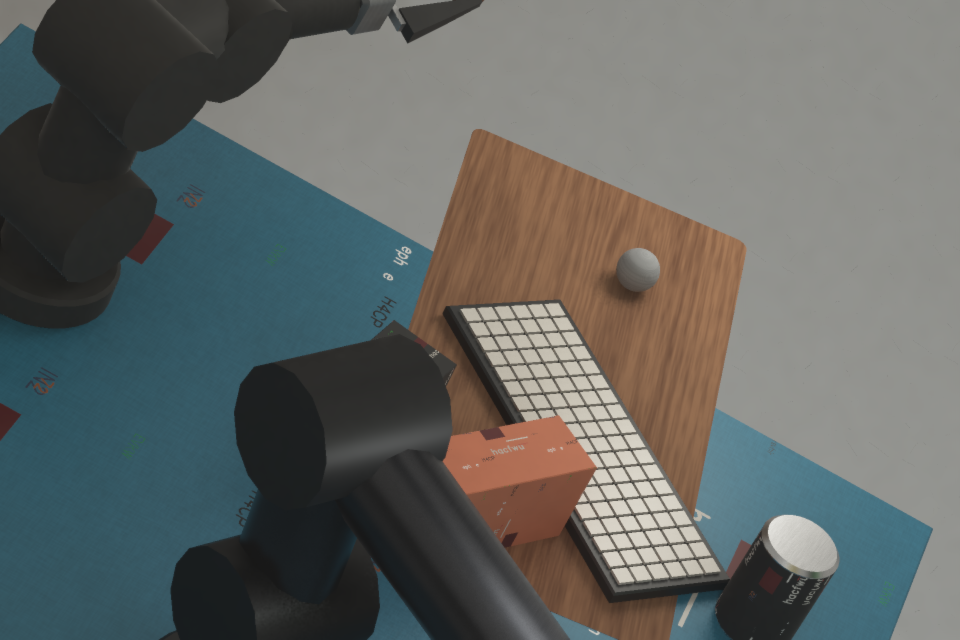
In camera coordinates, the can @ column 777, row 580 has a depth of 289 centimetres.
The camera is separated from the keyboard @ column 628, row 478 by 303 centimetres.
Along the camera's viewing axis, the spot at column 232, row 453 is 289 centimetres out.
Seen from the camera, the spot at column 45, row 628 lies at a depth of 266 centimetres.
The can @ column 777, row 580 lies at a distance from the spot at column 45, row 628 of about 65 centimetres.
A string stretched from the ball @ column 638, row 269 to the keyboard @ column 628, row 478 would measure 28 centimetres.
